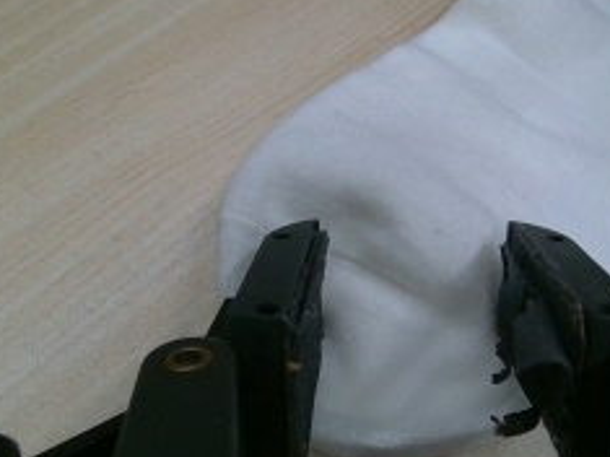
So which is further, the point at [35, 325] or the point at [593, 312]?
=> the point at [35, 325]
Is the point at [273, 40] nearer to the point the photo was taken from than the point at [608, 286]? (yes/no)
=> no
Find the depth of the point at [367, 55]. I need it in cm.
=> 15.1cm
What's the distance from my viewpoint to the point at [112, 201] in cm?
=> 12.7cm
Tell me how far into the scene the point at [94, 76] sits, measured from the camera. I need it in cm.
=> 14.2cm
